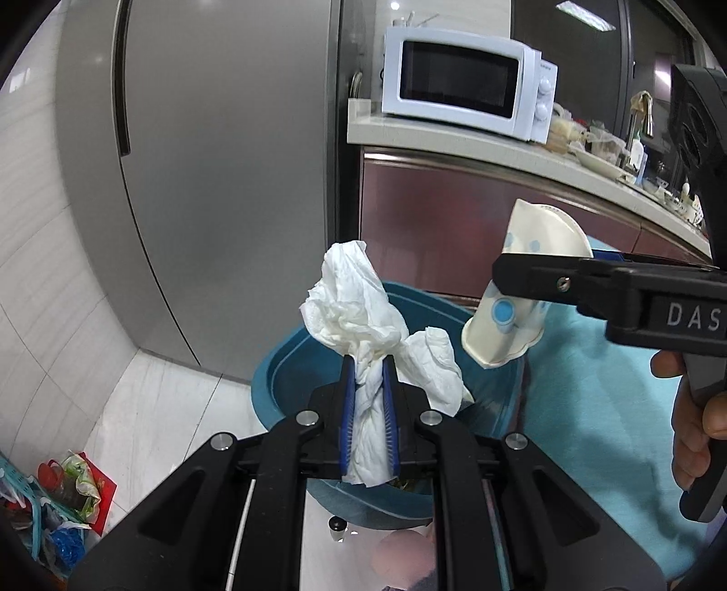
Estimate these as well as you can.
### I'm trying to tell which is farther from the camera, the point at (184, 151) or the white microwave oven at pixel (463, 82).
white microwave oven at pixel (463, 82)

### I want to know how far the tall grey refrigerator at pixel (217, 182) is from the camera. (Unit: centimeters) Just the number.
47.2

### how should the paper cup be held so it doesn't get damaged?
grip it lightly around the sides, since paper cups crush easily.

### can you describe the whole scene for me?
it's a kitchen with a big grey fridge, a light counter along the right and pale tiles on the floor. a black gripper is holding crumpled white tissue over a round teal bin, while a second gripper on the right holds a paper cup with blue dots. there's also a colourful pile of wrappers or packaging in the bottom left corner.

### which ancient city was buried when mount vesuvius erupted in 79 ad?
pompeii was buried under ash and pumice in that eruption.

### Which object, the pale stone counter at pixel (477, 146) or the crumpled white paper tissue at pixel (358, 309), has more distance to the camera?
pale stone counter

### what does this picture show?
two grippers in a kitchen holding some white tissue and a paper cup by a teal bin.

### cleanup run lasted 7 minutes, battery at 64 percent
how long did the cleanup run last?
7 minutes

